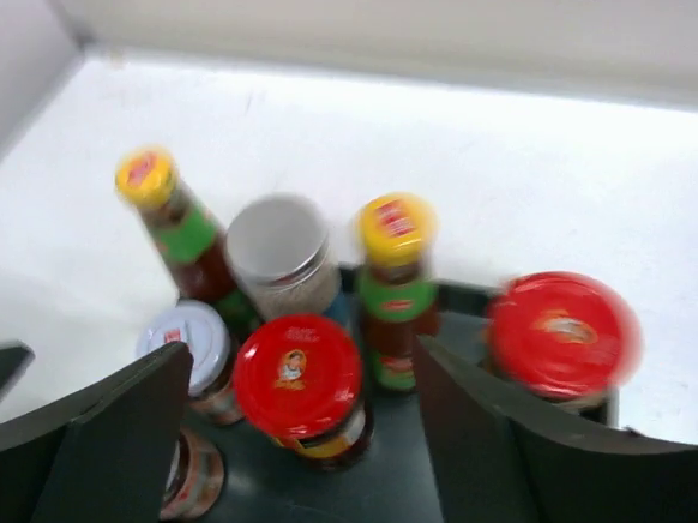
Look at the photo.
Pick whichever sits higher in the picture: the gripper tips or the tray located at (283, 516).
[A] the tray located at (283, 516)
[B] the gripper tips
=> [B] the gripper tips
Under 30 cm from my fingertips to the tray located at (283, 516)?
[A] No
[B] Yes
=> [B] Yes
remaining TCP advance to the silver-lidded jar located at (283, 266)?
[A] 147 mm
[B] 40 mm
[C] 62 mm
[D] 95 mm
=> [D] 95 mm
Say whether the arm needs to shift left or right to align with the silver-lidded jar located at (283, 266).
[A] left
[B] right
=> [A] left
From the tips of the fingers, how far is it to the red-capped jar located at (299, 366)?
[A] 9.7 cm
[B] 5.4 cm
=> [A] 9.7 cm
